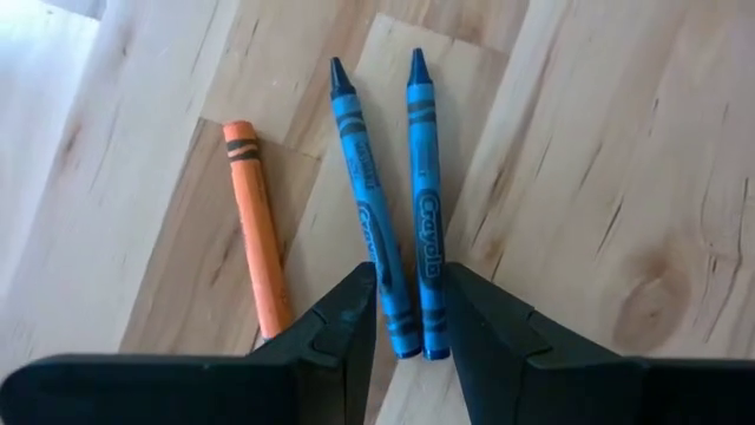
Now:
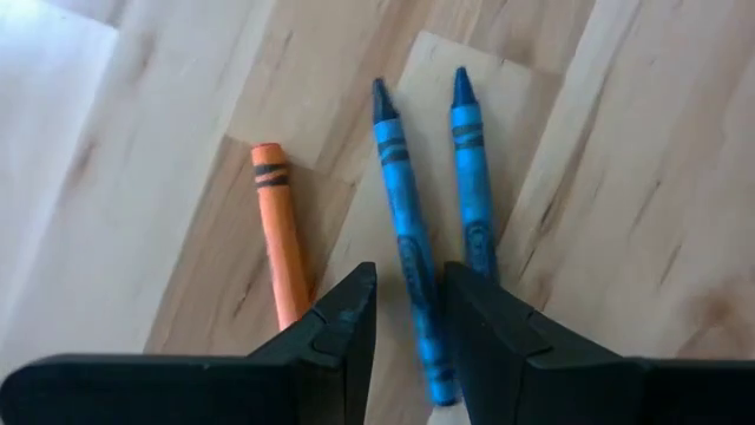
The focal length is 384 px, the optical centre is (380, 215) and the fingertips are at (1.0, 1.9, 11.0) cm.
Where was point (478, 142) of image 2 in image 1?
[430, 117]
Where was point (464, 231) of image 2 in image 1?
[416, 199]
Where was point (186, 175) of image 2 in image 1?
[165, 154]
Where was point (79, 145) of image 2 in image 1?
[66, 131]
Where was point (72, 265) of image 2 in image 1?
[61, 246]
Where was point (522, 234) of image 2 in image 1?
[474, 200]
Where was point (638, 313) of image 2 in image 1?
[583, 272]
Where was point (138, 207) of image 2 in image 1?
[121, 187]
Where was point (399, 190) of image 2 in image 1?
[356, 160]
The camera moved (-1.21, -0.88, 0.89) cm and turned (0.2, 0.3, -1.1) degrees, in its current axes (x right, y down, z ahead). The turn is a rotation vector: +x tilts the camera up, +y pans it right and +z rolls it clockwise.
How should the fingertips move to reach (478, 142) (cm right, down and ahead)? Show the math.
Same point in image 1: (430, 117)
Lens distortion: small
Corrected for the turn = (430, 117) rotated by (-0.2, -0.3, 1.1) degrees = (430, 119)
Parallax in x = 430 - 478 = -48 px
Pixels from centre = 430 - 380 = 50 px
Depth = (focal length * move right - pixels from centre * move ahead) / parallax = (384 * (-1.21) - 50 * 0.89) / (-48) = (-464.64 - 44.5) / (-48) = -509.14 / (-48) = 10.6 cm
Right of the camera = (x - centre x) * depth / focal length = (478 - 380) * 10.6 / 384 = 2.7 cm
Down from the camera = (y - centre y) * depth / focal length = (142 - 215) * 10.6 / 384 = -2.0 cm
From the fingertips = (right, down, depth) - fingertips = (2.7, -2.0, 10.6) - (1.0, 1.9, 11.0) = (1.7, -3.9, -0.4) cm
If I closed now, would that point be between the fingertips? no
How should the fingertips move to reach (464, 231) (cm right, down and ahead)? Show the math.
Same point in image 1: (416, 199)
Lens distortion: small
Corrected for the turn = (416, 199) rotated by (-0.2, -0.3, 1.1) degrees = (414, 201)
Parallax in x = 414 - 464 = -50 px
Pixels from centre = 414 - 380 = 34 px
Depth = (focal length * move right - pixels from centre * move ahead) / parallax = (384 * (-1.21) - 34 * 0.89) / (-50) = (-464.64 - 30.26) / (-50) = -494.9 / (-50) = 9.9 cm
Right of the camera = (x - centre x) * depth / focal length = (464 - 380) * 9.9 / 384 = 2.2 cm
Down from the camera = (y - centre y) * depth / focal length = (231 - 215) * 9.9 / 384 = 0.4 cm
From the fingertips = (right, down, depth) - fingertips = (2.2, 0.4, 9.9) - (1.0, 1.9, 11.0) = (1.2, -1.5, -1.1) cm
If I closed now, would that point be between the fingertips? maybe
